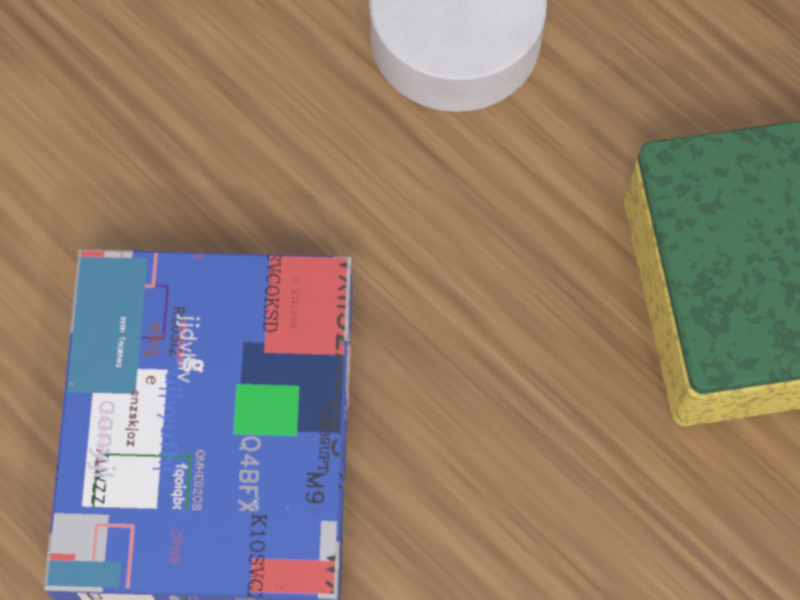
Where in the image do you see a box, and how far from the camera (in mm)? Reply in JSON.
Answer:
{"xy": [203, 428], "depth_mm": 435}

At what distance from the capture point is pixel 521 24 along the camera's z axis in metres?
0.486

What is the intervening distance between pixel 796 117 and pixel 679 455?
0.110 metres

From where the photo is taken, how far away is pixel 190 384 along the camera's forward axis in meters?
0.439

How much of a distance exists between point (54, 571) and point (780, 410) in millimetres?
196

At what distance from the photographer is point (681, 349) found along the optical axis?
441 mm

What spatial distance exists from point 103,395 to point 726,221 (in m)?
0.168

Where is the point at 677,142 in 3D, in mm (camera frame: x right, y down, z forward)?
(74, -42, 458)

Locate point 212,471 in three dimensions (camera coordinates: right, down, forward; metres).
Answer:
(-0.047, 0.043, 0.431)

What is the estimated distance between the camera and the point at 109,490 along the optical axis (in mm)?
429

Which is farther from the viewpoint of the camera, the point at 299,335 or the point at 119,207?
the point at 119,207

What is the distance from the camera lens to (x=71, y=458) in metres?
0.432

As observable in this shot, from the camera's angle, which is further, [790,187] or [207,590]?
[790,187]

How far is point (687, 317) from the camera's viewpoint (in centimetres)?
44.0

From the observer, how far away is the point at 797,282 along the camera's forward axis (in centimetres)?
44.3

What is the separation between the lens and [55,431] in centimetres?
46.4

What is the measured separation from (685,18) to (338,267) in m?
0.140
